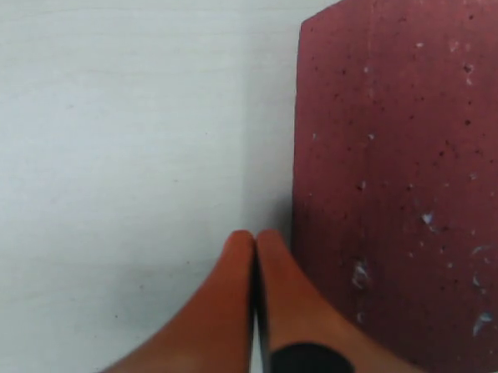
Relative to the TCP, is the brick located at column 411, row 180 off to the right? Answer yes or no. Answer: yes
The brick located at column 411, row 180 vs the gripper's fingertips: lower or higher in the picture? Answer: higher
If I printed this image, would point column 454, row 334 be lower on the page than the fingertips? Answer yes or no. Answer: yes
